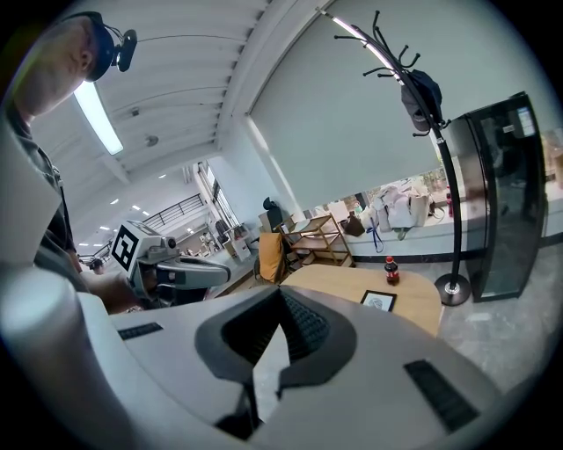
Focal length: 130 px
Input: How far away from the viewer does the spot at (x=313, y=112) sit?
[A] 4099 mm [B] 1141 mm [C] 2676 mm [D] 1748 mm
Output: [B] 1141 mm
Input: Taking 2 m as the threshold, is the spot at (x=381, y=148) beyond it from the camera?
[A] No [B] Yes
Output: [A] No
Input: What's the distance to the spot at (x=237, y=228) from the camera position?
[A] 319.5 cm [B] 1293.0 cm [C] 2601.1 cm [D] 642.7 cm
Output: [A] 319.5 cm
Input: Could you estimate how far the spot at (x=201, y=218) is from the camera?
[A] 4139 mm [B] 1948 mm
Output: [A] 4139 mm
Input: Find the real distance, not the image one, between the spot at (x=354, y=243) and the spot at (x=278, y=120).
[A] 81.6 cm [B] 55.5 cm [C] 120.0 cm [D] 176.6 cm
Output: [D] 176.6 cm
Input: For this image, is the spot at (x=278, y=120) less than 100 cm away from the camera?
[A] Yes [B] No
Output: [B] No
